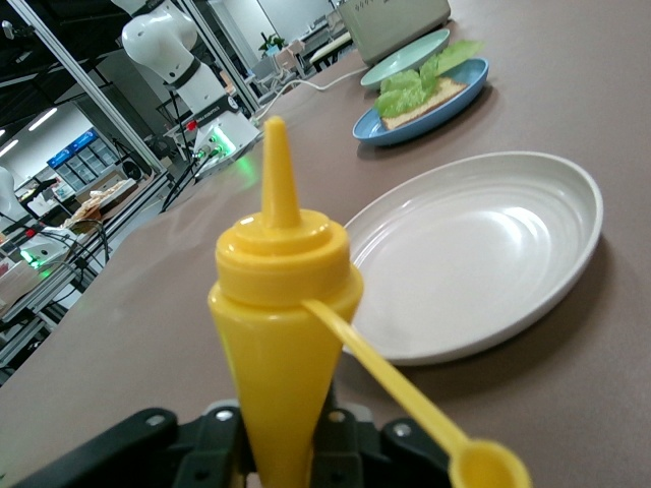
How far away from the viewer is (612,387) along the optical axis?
162mm

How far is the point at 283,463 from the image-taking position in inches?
4.49

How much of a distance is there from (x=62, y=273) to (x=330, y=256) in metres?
1.582

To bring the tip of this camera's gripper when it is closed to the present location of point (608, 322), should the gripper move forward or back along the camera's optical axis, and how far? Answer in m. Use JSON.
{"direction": "forward", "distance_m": 0.020}

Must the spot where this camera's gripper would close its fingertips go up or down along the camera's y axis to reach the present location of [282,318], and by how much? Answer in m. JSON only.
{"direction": "up", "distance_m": 0.043}

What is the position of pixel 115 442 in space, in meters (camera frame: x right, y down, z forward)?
(-0.054, 0.050, 0.099)

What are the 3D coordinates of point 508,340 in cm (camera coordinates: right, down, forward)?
(9.4, 4.9, 20.5)

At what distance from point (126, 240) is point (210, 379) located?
2.568 feet

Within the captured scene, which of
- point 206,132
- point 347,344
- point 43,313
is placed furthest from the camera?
point 43,313

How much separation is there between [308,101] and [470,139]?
0.856 metres

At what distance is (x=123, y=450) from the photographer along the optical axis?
0.097 m

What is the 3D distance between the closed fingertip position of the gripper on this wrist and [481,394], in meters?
0.090

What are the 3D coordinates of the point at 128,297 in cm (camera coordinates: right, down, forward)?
(-31.4, 8.1, 61.5)

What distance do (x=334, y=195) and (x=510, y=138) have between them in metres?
0.209

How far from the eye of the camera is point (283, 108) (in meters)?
1.358

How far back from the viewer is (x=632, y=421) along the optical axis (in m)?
0.150

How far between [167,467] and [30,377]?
2.054 ft

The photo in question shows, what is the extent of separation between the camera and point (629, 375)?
16.3cm

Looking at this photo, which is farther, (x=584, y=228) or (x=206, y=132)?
(x=206, y=132)

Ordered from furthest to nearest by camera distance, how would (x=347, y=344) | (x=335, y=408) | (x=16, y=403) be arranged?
(x=16, y=403)
(x=335, y=408)
(x=347, y=344)

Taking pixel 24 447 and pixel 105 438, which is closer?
pixel 105 438

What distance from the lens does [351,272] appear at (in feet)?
0.333

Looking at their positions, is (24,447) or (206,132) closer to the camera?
(24,447)

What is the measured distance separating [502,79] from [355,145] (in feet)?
0.712

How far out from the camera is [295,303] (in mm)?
93

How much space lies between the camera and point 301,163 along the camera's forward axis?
2.246ft

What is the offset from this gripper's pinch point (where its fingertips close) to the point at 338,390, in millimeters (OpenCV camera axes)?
(17, 29, 77)
